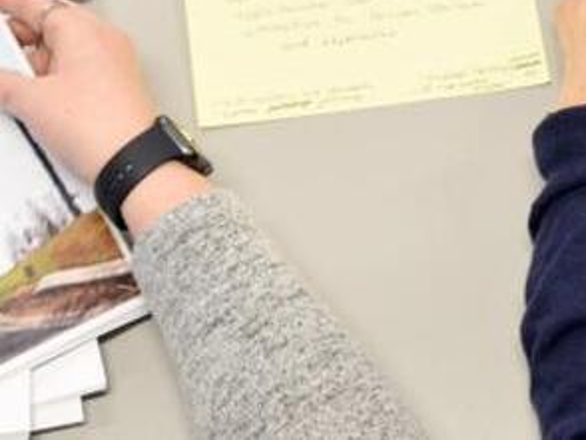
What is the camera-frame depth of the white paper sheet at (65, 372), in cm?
124.4
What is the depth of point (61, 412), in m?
1.24
